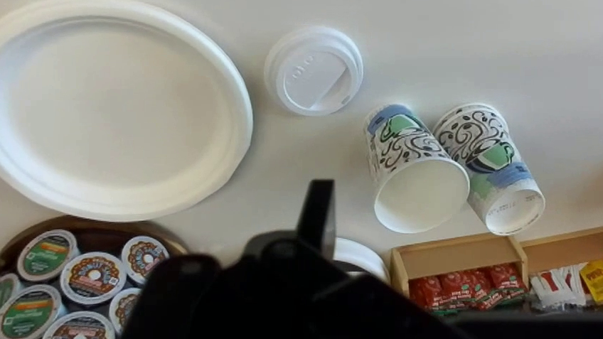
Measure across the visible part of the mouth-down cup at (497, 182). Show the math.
Physical span ≈ 14.0 cm
Edge pixels: (459, 106), (520, 229)
Span in the image = sqrt((520 - 459)^2 + (229 - 106)^2) = 137 px
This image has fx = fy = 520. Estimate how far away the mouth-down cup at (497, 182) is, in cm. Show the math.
Depth = focal length * physical span / span in the image = 520 * 14.0 / 137 = 53.1 cm
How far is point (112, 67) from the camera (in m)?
0.440
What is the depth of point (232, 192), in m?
0.552
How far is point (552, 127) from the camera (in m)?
0.604
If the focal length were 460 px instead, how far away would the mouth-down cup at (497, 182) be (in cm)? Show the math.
Depth = focal length * physical span / span in the image = 460 * 14.0 / 137 = 47.0 cm
